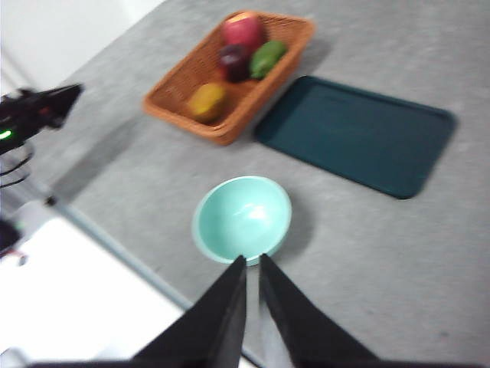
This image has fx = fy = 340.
the green fruit at pixel (271, 51) distance from the dark tray at pixel (383, 142) (m) = 0.243
the dark tray span (m) = 0.261
distant one of the green fruit, the dark tray = green fruit
length (the green fruit) (m) = 0.075
